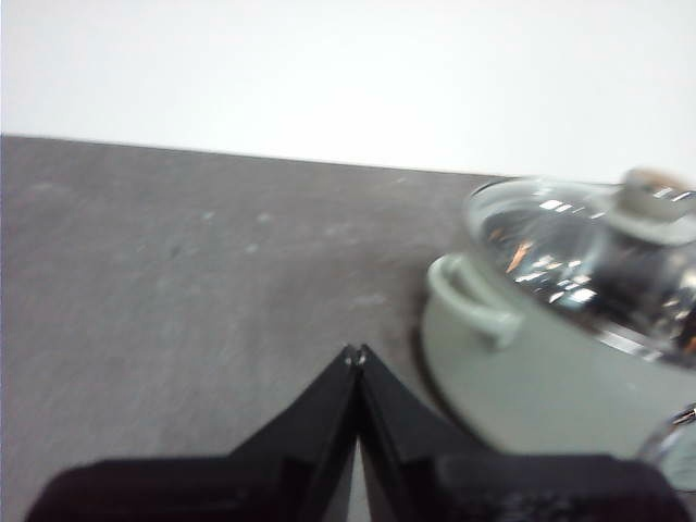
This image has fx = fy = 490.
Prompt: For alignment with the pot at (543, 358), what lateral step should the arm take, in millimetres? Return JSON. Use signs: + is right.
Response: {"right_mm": 111}

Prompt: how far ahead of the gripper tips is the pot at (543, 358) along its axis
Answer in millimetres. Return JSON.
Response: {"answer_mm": 140}

